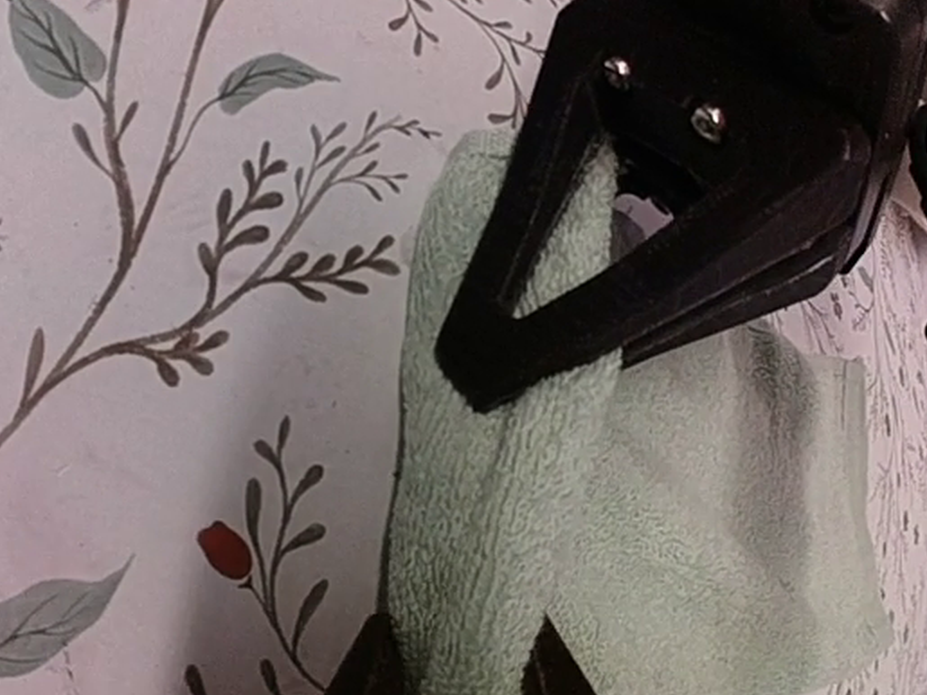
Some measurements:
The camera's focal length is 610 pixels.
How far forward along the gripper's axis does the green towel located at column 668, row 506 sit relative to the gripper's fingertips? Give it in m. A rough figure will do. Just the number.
0.05
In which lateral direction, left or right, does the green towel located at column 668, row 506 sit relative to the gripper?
right
